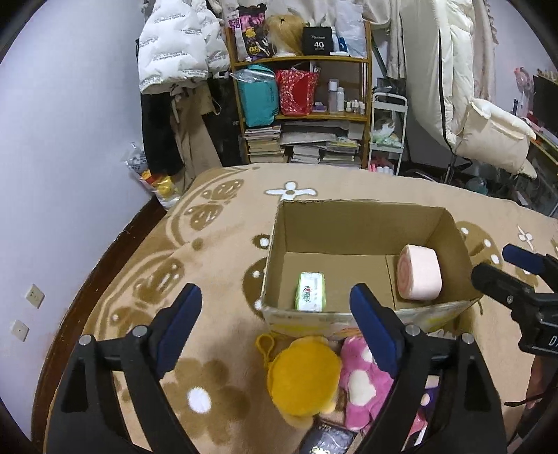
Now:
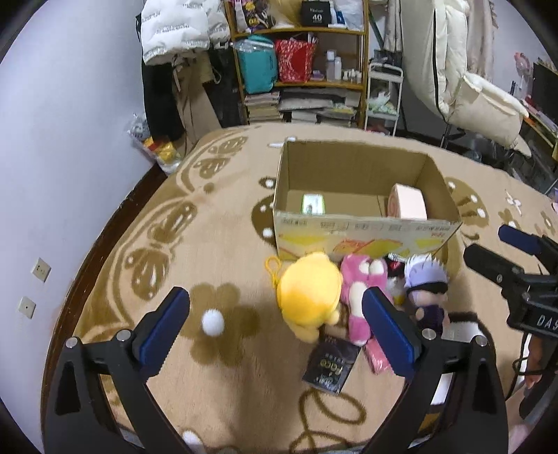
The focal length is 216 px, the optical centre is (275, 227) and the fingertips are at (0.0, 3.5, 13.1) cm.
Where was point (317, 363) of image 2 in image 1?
[309, 449]
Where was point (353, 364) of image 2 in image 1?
[348, 449]
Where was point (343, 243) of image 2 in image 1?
[344, 330]
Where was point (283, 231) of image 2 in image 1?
[275, 322]
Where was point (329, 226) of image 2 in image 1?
[328, 320]
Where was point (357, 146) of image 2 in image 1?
[364, 205]
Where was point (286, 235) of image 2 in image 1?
[278, 324]
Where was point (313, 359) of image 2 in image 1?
[305, 444]
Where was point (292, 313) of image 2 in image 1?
[284, 403]
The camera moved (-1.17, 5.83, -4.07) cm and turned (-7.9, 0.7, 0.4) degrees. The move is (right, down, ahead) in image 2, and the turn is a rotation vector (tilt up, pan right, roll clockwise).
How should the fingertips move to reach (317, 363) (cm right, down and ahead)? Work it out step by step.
Match in image 1: (309, 449)
Lens distortion: too large to triangulate
Depth ≈ 19.9 cm
Right of the camera ≈ 4.6 cm
Down from the camera ≈ 14.8 cm
Offset = (right, down, depth) - fingertips = (4.6, 14.8, 19.9) - (0.0, 3.5, 13.1) = (4.6, 11.3, 6.8) cm
Would the fingertips close on that exact spot? no
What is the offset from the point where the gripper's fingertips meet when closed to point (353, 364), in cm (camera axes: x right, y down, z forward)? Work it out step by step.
Match in image 1: (348, 449)
Lens distortion: too large to triangulate
Depth ≈ 19.6 cm
Right of the camera ≈ 8.8 cm
Down from the camera ≈ 15.4 cm
Offset = (right, down, depth) - fingertips = (8.8, 15.4, 19.6) - (0.0, 3.5, 13.1) = (8.8, 11.9, 6.5) cm
Would the fingertips close on that exact spot? no
